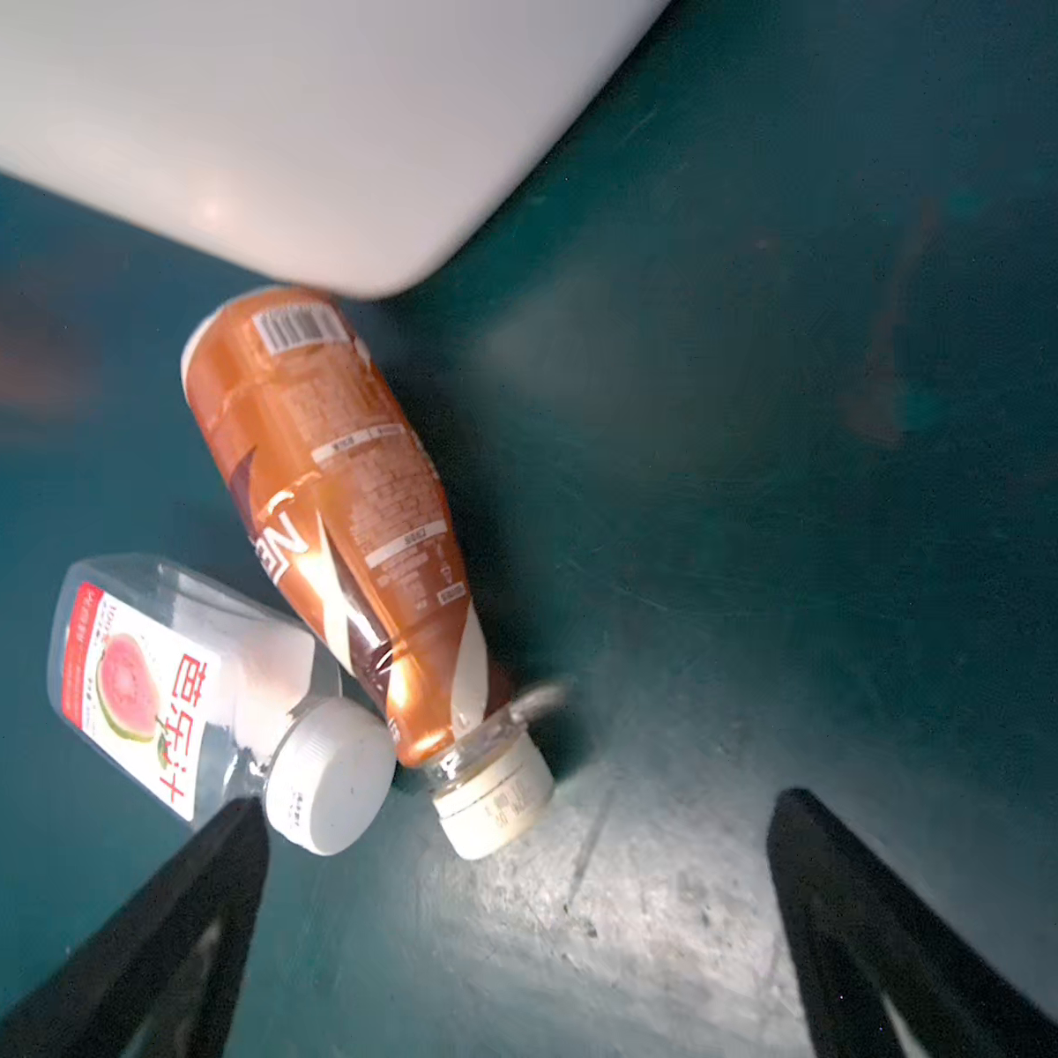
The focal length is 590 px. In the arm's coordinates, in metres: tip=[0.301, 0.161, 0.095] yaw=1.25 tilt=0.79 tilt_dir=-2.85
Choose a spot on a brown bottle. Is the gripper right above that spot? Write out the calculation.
Brown bottle: pixel (338, 523)
Going straight down, the gripper lands at: (643, 721)
Error right in the picture ≈ -0.064 m
Error up in the picture ≈ 0.050 m
Picture right, in the arm's axes = (cos(yaw), sin(yaw)) = (cos(1.25), sin(1.25)) = (0.315, 0.949)
Picture up, in the arm's axes = (-sin(yaw), cos(yaw)) = (-0.949, 0.315)
Move = error right * picture right + error up * picture up = -0.064 * (0.315, 0.949) + 0.050 * (-0.949, 0.315) = (-0.068, -0.045) m
Target = tip + move = (0.301, 0.161) + (-0.068, -0.045) = (0.233, 0.116) m
Length of the move = sqrt((-0.068)^2 + (-0.045)^2) = 0.082 m
Lined up (within 0.02 m)? 0.082 >= 0.02, so no
